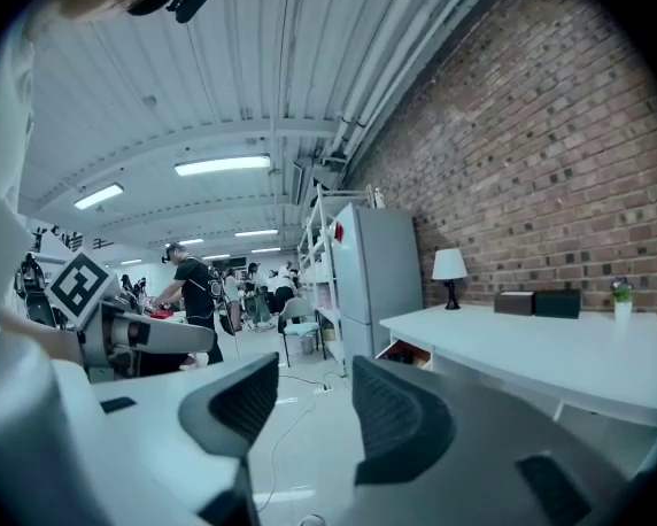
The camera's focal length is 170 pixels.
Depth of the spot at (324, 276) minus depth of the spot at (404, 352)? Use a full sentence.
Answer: Seen from the camera, the spot at (324, 276) lies further off than the spot at (404, 352) by about 1.16 m.
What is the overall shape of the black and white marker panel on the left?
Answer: A square, tilted like a diamond
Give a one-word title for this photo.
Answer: Workshop
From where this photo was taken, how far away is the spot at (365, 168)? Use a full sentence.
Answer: Relative to the camera, the spot at (365, 168) sits at a depth of 2.11 m.
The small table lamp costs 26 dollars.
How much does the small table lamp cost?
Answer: 26 dollars
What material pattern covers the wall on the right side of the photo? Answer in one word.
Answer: Brick
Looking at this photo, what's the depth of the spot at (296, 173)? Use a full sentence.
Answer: Along the camera's viewing axis, the spot at (296, 173) is 2.50 m out.
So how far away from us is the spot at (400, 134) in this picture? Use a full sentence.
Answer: Along the camera's viewing axis, the spot at (400, 134) is 1.39 m out.
